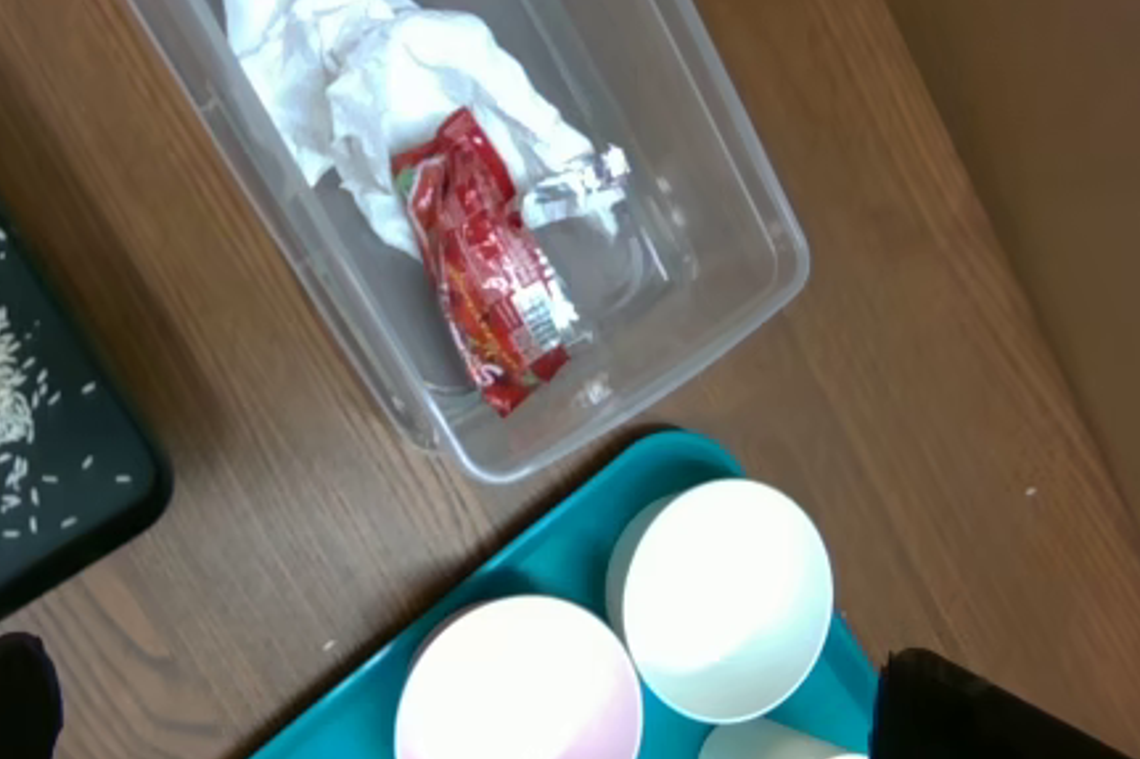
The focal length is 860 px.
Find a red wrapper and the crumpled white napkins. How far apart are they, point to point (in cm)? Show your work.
Red wrapper: pixel (488, 257), depth: about 39.9 cm
Crumpled white napkins: pixel (324, 33), depth: about 37.3 cm
Offset in the image plane: about 11.9 cm
Depth offset = 39.9 - 37.3 = 2.6 cm
Total distance = sqrt(offset in the image plane^2 + depth offset^2) = sqrt(11.9^2 + 2.6^2) = 12.2 cm
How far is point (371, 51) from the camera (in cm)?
37.1
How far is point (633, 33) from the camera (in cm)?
39.7
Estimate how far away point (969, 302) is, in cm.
53.7
